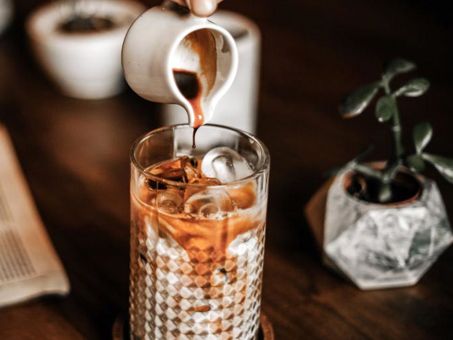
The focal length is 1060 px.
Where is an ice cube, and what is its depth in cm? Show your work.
Pixel: (225, 165)
Edge pixels: (203, 160), (252, 171)
Size in pixels = √((252 − 203)² + (171 − 160)²) = 50 px
Real size ≈ 2.9 cm
Distance from the camera = focal length × real size ÷ size in pixels = 1060 × 2.9 ÷ 50 = 61.5 cm
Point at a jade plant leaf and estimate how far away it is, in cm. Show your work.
Pixel: (358, 100)
Edge pixels: (341, 115), (380, 82)
Size in pixels = √((380 − 341)² + (115 − 82)²) = 51 px
Real size ≈ 3.2 cm
Distance from the camera = focal length × real size ÷ size in pixels = 1060 × 3.2 ÷ 51 = 66.5 cm
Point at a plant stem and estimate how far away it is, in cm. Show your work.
Pixel: (396, 143)
Edge pixels: (388, 81), (392, 181)
Size in pixels = √((392 − 388)² + (181 − 81)²) = 100 px
Real size ≈ 6.5 cm
Distance from the camera = focal length × real size ÷ size in pixels = 1060 × 6.5 ÷ 100 = 68.9 cm
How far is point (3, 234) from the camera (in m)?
0.781
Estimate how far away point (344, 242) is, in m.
0.690
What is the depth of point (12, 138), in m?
0.925
